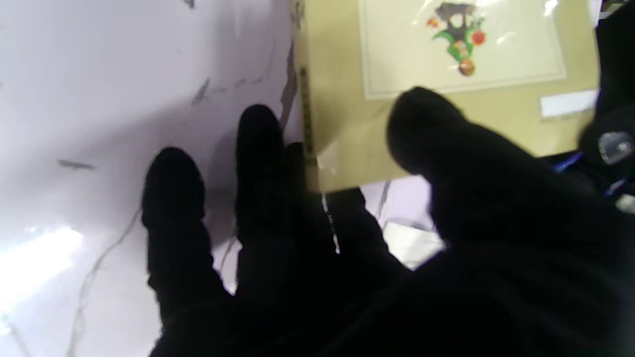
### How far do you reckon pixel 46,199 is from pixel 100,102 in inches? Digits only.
1.3

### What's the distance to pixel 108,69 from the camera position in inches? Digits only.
3.3

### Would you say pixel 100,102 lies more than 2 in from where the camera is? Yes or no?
Yes.

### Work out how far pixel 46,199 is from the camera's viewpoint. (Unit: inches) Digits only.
3.1

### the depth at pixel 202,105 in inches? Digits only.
4.2

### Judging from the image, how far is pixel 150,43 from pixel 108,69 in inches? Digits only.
0.6

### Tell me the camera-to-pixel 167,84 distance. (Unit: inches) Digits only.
3.8

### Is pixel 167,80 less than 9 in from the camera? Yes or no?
Yes.

